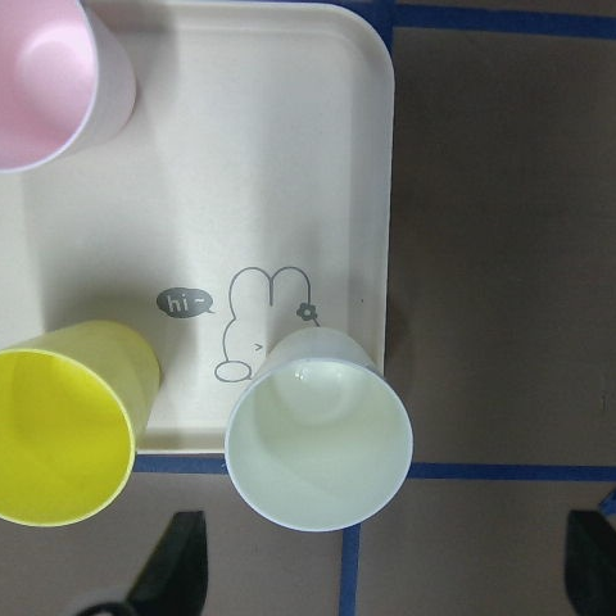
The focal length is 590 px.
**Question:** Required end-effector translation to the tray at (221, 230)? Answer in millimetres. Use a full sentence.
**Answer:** The displacement from the fingertips to the tray in the end-effector frame is 74 mm to the left, 83 mm up and 143 mm forward.

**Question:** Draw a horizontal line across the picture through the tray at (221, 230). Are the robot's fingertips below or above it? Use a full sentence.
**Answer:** In the picture, the robot's fingertips are below the tray at (221, 230).

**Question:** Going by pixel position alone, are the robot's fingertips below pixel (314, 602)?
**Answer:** No.

